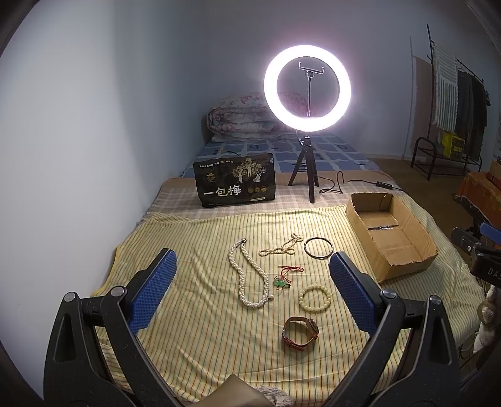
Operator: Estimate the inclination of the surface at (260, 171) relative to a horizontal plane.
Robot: 78°
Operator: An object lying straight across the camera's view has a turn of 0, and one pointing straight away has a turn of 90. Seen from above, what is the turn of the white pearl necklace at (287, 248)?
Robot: 26°
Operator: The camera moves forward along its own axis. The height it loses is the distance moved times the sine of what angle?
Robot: 34°
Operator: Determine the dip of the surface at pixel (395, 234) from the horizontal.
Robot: 1°
